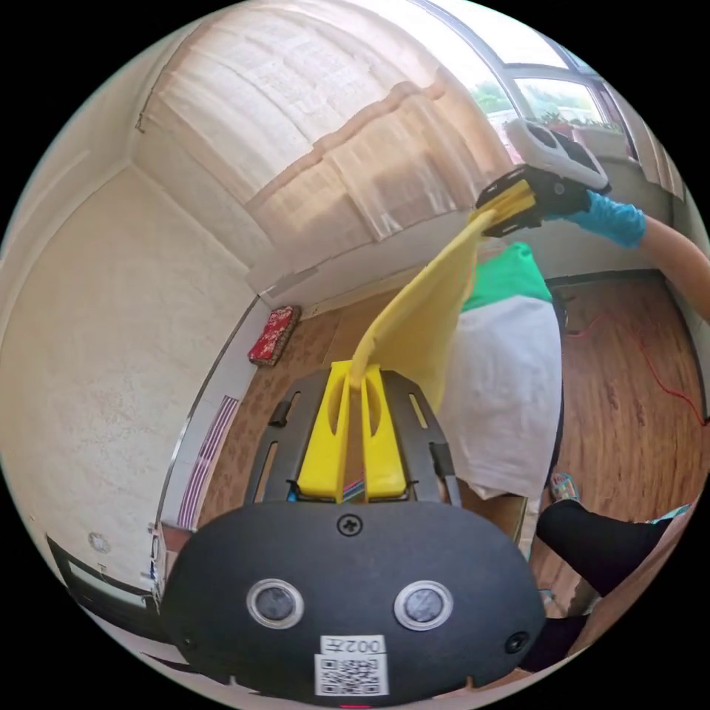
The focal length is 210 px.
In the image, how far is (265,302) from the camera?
6.407 feet

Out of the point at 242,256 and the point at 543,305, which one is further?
the point at 242,256

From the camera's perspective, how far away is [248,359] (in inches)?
70.49

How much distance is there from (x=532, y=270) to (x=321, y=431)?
59.2 centimetres

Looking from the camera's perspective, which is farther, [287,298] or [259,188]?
[287,298]

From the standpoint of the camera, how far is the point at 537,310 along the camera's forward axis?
0.315m

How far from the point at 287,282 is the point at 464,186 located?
1.462 m

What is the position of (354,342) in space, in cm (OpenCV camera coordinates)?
(-2.7, -10.1, 114.2)

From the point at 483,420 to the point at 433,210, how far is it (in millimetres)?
1002

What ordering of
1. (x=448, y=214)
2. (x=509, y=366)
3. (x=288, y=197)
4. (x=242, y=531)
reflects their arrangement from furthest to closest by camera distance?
(x=288, y=197), (x=448, y=214), (x=509, y=366), (x=242, y=531)

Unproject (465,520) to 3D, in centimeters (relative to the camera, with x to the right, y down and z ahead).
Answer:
(3.0, 4.5, 4.4)

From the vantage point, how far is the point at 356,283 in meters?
1.426

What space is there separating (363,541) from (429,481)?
30 mm

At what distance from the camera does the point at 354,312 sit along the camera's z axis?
4.291 feet

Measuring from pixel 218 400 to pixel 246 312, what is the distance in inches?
33.90

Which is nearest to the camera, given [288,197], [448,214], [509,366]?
[509,366]

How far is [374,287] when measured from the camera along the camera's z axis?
133.7cm

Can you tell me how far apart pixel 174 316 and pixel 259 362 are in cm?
85.6

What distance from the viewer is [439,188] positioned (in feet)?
2.403

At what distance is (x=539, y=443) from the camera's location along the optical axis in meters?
0.233

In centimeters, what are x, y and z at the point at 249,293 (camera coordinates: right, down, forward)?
(-109.0, -65.8, 184.9)

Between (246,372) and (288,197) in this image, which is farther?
(246,372)

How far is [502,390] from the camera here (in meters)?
0.296
